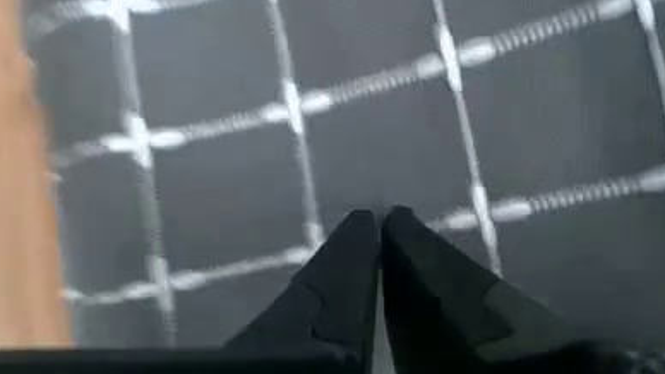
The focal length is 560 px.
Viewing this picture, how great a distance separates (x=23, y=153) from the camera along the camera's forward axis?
0.155 metres

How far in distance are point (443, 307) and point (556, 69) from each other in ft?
0.217

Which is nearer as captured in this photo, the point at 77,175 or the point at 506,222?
the point at 506,222

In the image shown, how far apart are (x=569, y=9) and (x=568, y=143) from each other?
27mm

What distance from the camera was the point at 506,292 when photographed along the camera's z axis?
0.234 ft

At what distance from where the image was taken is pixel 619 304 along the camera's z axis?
110 millimetres

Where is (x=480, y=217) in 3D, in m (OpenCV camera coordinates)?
(0.031, 0.006, 0.118)

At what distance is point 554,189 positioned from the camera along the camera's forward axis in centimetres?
11.3

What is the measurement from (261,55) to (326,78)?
18mm

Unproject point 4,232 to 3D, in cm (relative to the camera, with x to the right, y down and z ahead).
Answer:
(-9.4, 1.3, 15.8)

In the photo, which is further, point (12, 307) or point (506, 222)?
point (12, 307)

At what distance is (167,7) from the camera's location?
13.9 centimetres

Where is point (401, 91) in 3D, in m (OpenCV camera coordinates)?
(0.015, -0.021, 0.122)

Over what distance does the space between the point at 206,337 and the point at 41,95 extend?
8.1 cm

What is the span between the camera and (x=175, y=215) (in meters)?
0.141

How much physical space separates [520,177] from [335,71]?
1.85 inches

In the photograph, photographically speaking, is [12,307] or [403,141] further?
[12,307]

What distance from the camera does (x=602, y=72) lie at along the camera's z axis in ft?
0.356

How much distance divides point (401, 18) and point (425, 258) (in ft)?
0.202

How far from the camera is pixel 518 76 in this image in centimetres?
11.4

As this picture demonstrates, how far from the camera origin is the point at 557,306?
0.374ft
